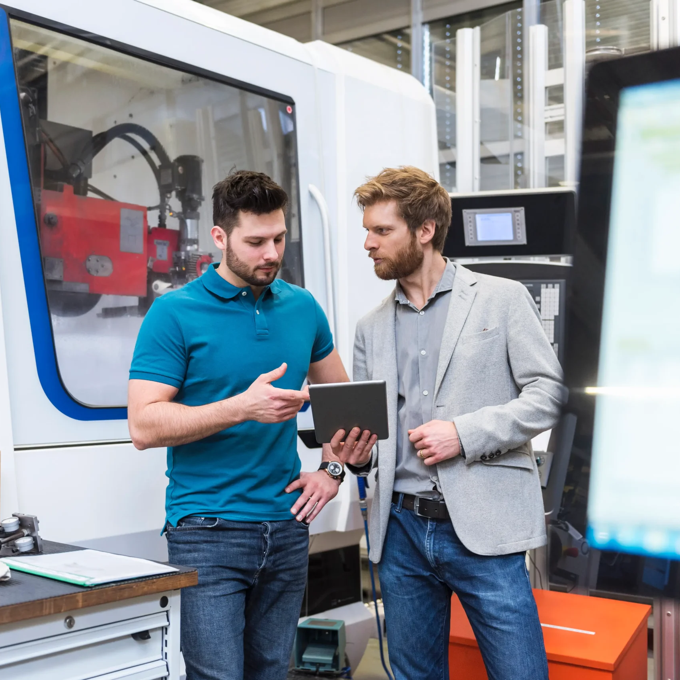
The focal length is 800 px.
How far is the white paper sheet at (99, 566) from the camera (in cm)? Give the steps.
Opposite edges: (7, 566), (174, 567)
Real size ≈ 32.0 cm
Size in the image = √((174 − 7)² + (567 − 566)²) = 167 px
Depth = focal length × real size ÷ size in the image = 800 × 32.0 ÷ 167 = 153.3 cm
